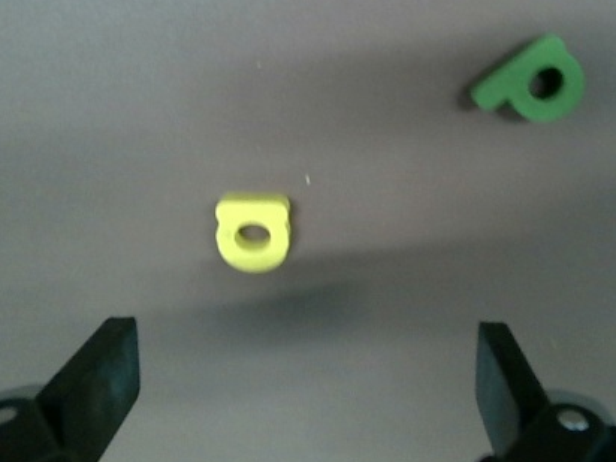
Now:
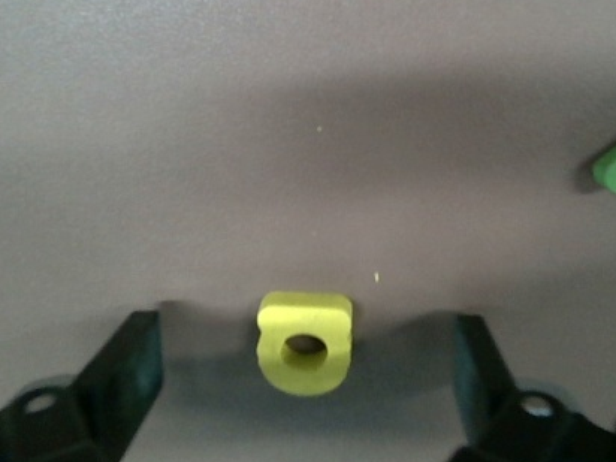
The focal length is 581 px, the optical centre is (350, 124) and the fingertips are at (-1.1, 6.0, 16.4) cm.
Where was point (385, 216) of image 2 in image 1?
[312, 132]
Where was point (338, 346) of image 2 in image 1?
[279, 232]
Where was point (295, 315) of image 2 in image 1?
[245, 209]
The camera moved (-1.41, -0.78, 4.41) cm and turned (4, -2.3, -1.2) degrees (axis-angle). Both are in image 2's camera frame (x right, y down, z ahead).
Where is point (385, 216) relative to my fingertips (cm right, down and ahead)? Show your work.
Match in image 1: (312, 132)
Lens distortion: small
Corrected for the turn = (312, 132) rotated by (-4, 2.3, 1.2) degrees = (335, 172)
Parallax in x = 335 - 385 = -50 px
Pixels from centre = 335 - 350 = -15 px
Depth = (focal length * move right - pixels from centre * move ahead) / parallax = (581 * (-1.41) - (-15) * 4.41) / (-50) = (-819.21 - (-66.15)) / (-50) = -753.06 / (-50) = 15.1 cm
Right of the camera = (x - centre x) * depth / focal length = (385 - 350) * 15.1 / 581 = 0.9 cm
Down from the camera = (y - centre y) * depth / focal length = (216 - 124) * 15.1 / 581 = 2.4 cm
Offset = (right, down, depth) - fingertips = (0.9, 2.4, 15.1) - (-1.1, 6.0, 16.4) = (2.0, -3.6, -1.3) cm
Between the fingers? no
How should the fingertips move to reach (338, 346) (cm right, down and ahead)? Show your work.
Match in image 1: (279, 232)
Lens distortion: small
Corrected for the turn = (279, 232) rotated by (-4, 2.3, 1.2) degrees = (299, 273)
Parallax in y = 273 - 346 = -73 px
Pixels from centre = 273 - 124 = 149 px
Depth = (focal length * move down - pixels from centre * move ahead) / parallax = (581 * (-0.78) - 149 * 4.41) / (-73) = (-453.18 - 657.09) / (-73) = -1110.27 / (-73) = 15.2 cm
Right of the camera = (x - centre x) * depth / focal length = (338 - 350) * 15.2 / 581 = -0.3 cm
Down from the camera = (y - centre y) * depth / focal length = (346 - 124) * 15.2 / 581 = 5.8 cm
Offset = (right, down, depth) - fingertips = (-0.3, 5.8, 15.2) - (-1.1, 6.0, 16.4) = (0.8, -0.2, -1.2) cm
Between the fingers? yes
